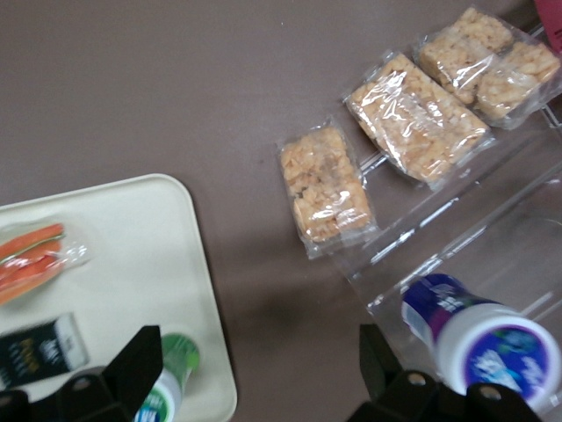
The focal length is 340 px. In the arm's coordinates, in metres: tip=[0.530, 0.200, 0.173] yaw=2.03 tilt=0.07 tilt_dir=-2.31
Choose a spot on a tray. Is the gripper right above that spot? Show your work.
Tray: at (132, 256)
Spot straight below the gripper: (281, 252)
Error right in the image ~ -0.151 m
Error up in the image ~ -0.001 m
Image right, in the arm's axes = (cos(yaw), sin(yaw)) = (cos(2.03), sin(2.03)) = (-0.443, 0.896)
Image up, in the arm's axes = (-sin(yaw), cos(yaw)) = (-0.896, -0.443)
Move = error right * image right + error up * image up = -0.151 * (-0.443, 0.896) + (-0.001) * (-0.896, -0.443) = (0.068, -0.135) m
Target = tip + move = (0.530, 0.200) + (0.068, -0.135) = (0.598, 0.065) m
Length of the move = sqrt(0.068**2 + (-0.135)**2) = 0.151 m
Lined up (within 0.02 m)? 0.151 >= 0.02, so no
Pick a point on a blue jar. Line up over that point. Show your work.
Blue jar: at (478, 338)
Spot straight below the gripper: (281, 252)
Error right in the image ~ 0.106 m
Error up in the image ~ -0.013 m
Image right, in the arm's axes = (cos(yaw), sin(yaw)) = (cos(2.03), sin(2.03)) = (-0.443, 0.896)
Image up, in the arm's axes = (-sin(yaw), cos(yaw)) = (-0.896, -0.443)
Move = error right * image right + error up * image up = 0.106 * (-0.443, 0.896) + (-0.013) * (-0.896, -0.443) = (-0.035, 0.101) m
Target = tip + move = (0.530, 0.200) + (-0.035, 0.101) = (0.495, 0.301) m
Length of the move = sqrt((-0.035)**2 + 0.101**2) = 0.107 m
Lined up before moving (within 0.02 m)? 0.107 >= 0.02, so no
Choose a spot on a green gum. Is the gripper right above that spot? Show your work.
Green gum: at (168, 385)
Spot straight below the gripper: (281, 252)
Error right in the image ~ -0.091 m
Error up in the image ~ -0.093 m
Image right, in the arm's axes = (cos(yaw), sin(yaw)) = (cos(2.03), sin(2.03)) = (-0.443, 0.896)
Image up, in the arm's axes = (-sin(yaw), cos(yaw)) = (-0.896, -0.443)
Move = error right * image right + error up * image up = -0.091 * (-0.443, 0.896) + (-0.093) * (-0.896, -0.443) = (0.124, -0.040) m
Target = tip + move = (0.530, 0.200) + (0.124, -0.040) = (0.654, 0.160) m
Length of the move = sqrt(0.124**2 + (-0.040)**2) = 0.130 m
Lined up (within 0.02 m)? 0.130 >= 0.02, so no
